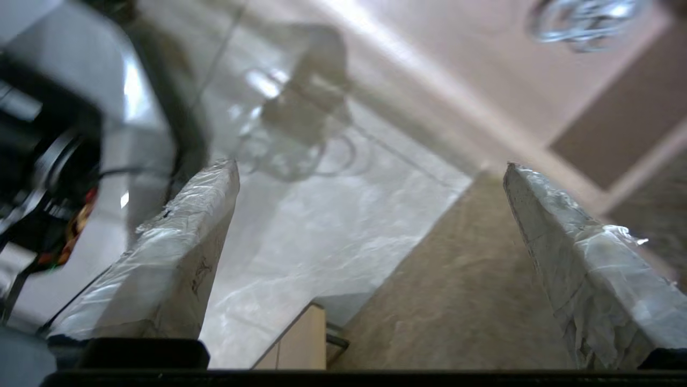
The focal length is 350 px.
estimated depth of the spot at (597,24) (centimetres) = 39
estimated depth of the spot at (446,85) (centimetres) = 41
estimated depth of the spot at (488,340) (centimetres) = 55
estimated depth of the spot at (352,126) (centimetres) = 69
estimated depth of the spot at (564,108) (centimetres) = 43
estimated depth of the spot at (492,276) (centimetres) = 61
